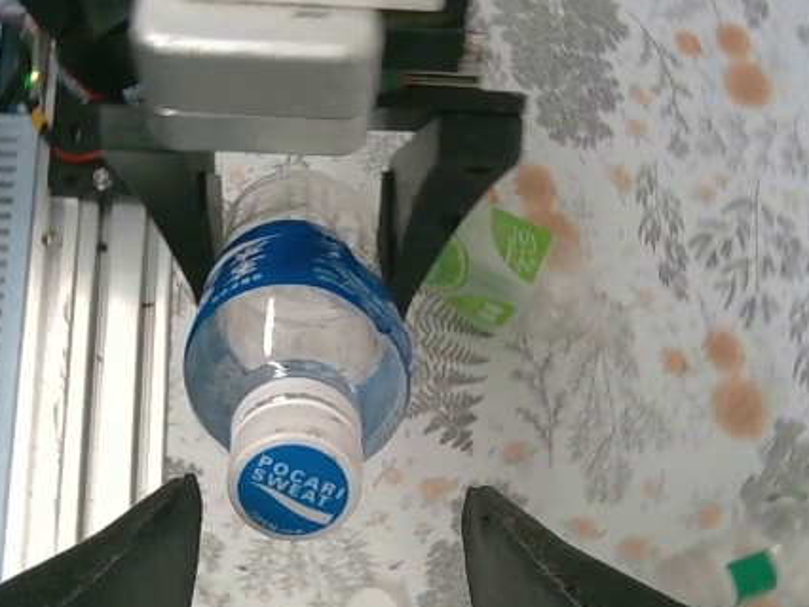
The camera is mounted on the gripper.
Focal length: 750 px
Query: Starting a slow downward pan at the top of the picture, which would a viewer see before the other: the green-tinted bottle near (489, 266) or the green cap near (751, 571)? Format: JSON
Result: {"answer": "the green-tinted bottle"}
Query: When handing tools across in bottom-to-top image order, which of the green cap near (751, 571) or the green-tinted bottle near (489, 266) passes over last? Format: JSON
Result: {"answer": "the green-tinted bottle"}
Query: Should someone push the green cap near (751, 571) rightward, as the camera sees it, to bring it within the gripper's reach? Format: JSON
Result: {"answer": "no"}
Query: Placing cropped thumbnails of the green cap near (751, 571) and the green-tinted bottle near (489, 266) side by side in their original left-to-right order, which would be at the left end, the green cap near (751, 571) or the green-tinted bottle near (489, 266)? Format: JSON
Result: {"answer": "the green-tinted bottle"}
